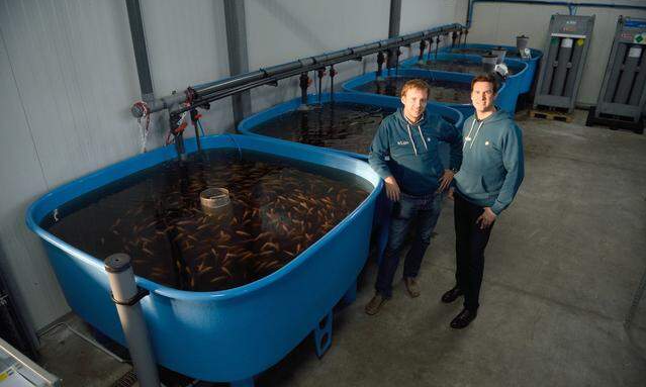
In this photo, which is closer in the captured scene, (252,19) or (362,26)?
(252,19)

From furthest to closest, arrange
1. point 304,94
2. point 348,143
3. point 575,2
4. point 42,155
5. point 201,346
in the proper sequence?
point 575,2, point 304,94, point 348,143, point 42,155, point 201,346

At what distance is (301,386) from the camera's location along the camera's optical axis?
2240 mm

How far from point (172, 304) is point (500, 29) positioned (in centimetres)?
848

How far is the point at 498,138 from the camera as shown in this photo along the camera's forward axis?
2.21m

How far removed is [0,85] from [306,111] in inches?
100.0

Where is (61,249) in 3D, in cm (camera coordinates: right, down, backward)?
(-114, 24, -183)

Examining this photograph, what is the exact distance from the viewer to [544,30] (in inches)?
303

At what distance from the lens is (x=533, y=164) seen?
5.21 metres

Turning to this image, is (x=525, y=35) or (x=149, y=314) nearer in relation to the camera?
(x=149, y=314)

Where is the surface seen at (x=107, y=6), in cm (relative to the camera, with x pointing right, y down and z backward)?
(-123, -107, -240)

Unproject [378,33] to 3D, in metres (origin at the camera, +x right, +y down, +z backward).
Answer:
(0.74, -2.12, -5.59)

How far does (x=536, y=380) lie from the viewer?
2293 millimetres

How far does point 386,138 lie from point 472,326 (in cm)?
132

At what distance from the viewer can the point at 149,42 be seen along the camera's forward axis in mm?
2690

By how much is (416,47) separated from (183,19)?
511 cm

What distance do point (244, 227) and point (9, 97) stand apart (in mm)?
1306

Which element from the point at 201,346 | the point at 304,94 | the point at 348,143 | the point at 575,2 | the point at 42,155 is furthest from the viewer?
the point at 575,2

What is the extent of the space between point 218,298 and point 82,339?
154 cm

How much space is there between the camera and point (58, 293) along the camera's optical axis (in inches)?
98.5

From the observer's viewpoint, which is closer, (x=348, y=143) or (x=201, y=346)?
(x=201, y=346)

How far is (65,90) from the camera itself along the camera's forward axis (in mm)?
2306

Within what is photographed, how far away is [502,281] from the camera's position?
311cm
